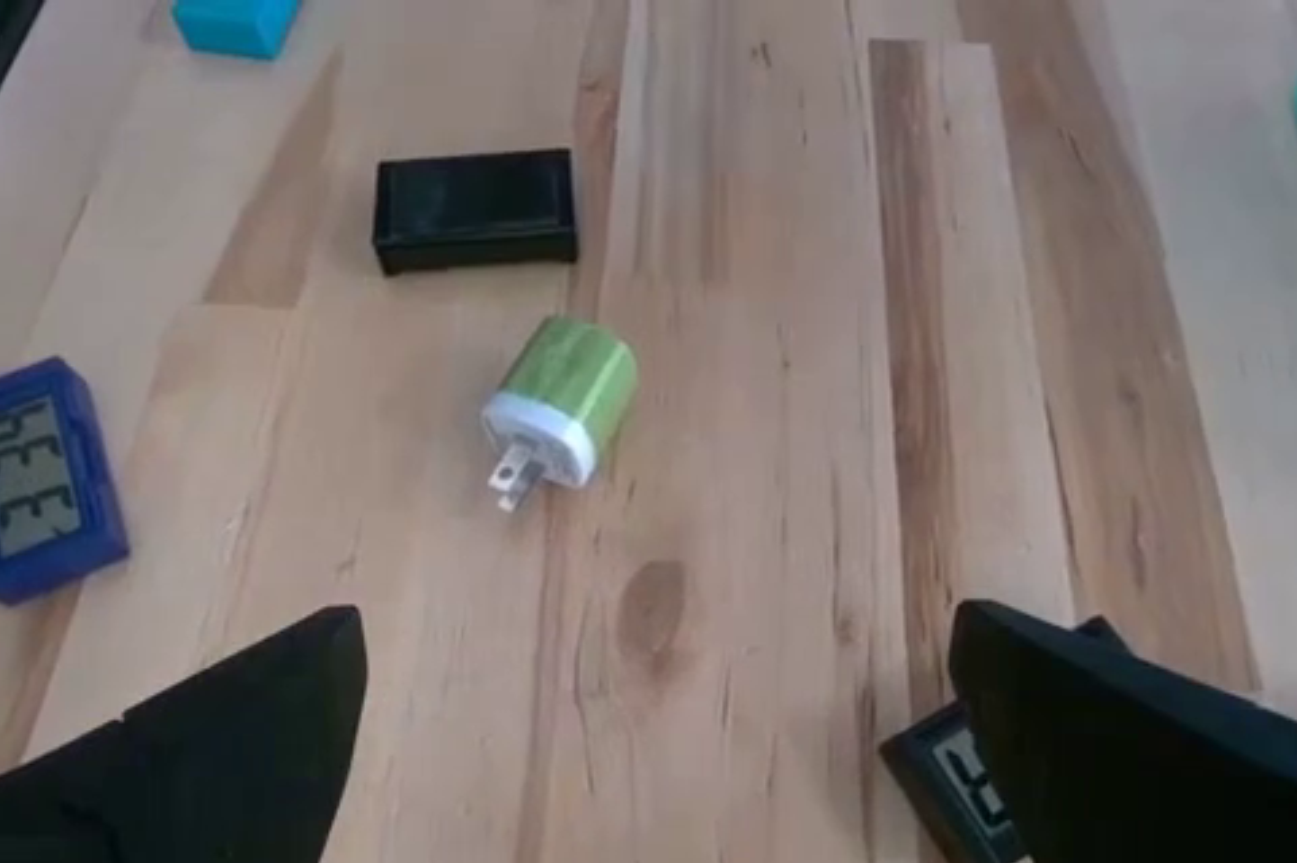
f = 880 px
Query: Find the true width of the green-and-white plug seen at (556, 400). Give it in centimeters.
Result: 3.2 centimetres.
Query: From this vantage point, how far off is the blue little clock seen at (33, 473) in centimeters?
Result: 23.8 centimetres.
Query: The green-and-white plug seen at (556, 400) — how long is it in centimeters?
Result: 5.5 centimetres.
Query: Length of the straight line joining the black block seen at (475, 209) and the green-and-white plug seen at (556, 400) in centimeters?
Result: 8.2 centimetres.
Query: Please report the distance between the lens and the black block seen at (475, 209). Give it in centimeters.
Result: 26.8 centimetres.
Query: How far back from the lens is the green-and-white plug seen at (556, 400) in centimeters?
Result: 22.3 centimetres.
